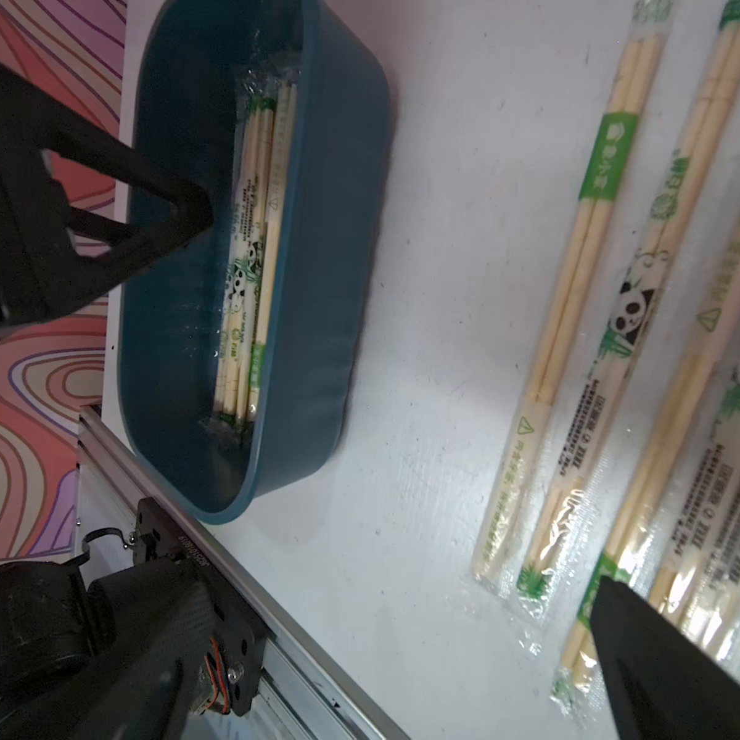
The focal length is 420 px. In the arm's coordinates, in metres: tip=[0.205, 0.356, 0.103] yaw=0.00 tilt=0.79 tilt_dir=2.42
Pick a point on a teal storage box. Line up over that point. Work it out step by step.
Teal storage box: pixel (206, 34)
Going straight down, the gripper lands at: (548, 510)
Offset right in the image ≈ -0.174 m
Offset up in the image ≈ 0.229 m
Image right, in the arm's axes = (cos(yaw), sin(yaw)) = (cos(0.00), sin(0.00)) = (1.000, 0.000)
Image up, in the arm's axes = (-sin(yaw), cos(yaw)) = (0.000, 1.000)
Move = offset right × image right + offset up × image up = -0.174 × (1.000, 0.000) + 0.229 × (0.000, 1.000) = (-0.174, 0.229) m
New position = tip + move = (0.205, 0.356) + (-0.174, 0.229) = (0.031, 0.585) m
Length of the move = √((-0.174)² + 0.229²) = 0.288 m
Lined up before moving (within 0.02 m)? 0.288 ≥ 0.02, so no
